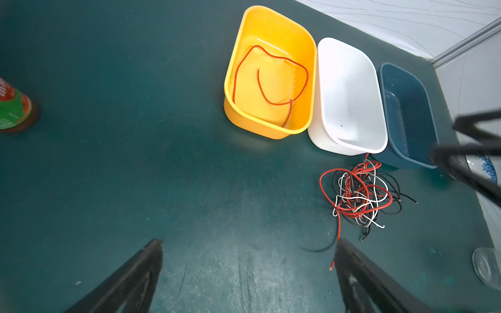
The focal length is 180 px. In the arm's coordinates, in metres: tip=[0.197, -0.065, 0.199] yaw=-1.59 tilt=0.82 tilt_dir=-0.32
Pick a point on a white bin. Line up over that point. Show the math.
White bin: pixel (325, 130)
Where the gripper would land: (207, 226)
Gap right in the image: about 0.198 m
Gap up in the image: about 0.152 m
Image right, in the arm's axes = (cos(yaw), sin(yaw)) = (cos(-1.59), sin(-1.59)) = (-0.019, -1.000)
Image up, in the arm's axes = (-sin(yaw), cos(yaw)) = (1.000, -0.019)
Move = gap right * image right + gap up * image up = 0.198 * (-0.019, -1.000) + 0.152 * (1.000, -0.019) = (0.148, -0.201) m
New position = tip + move = (0.197, -0.065) + (0.148, -0.201) = (0.345, -0.266) m
Distance to move = sqrt(0.148^2 + (-0.201)^2) = 0.250 m
Already lined up (within 0.02 m)? 0.250 >= 0.02, so no
